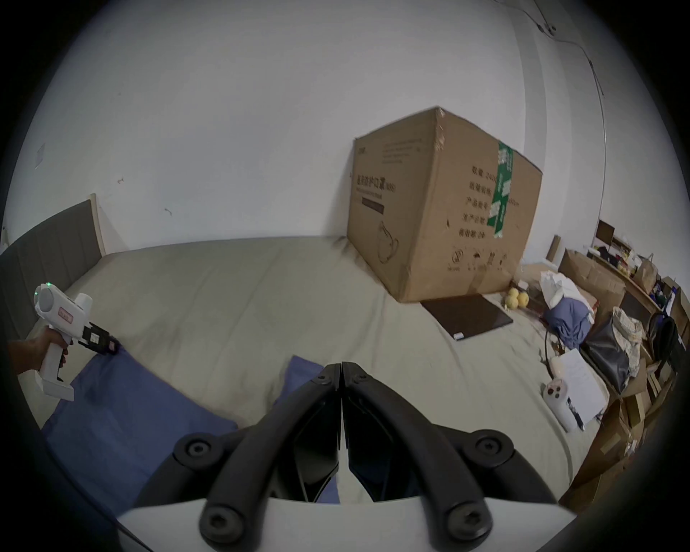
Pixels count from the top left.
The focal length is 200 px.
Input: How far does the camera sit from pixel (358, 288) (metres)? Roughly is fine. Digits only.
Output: 0.57
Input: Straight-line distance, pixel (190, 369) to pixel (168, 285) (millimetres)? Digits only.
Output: 364
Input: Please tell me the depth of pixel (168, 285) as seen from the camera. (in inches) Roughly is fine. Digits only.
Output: 18
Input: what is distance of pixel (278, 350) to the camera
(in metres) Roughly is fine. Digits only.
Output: 0.35
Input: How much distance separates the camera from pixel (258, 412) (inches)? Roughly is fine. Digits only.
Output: 9
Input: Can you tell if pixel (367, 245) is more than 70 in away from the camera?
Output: no
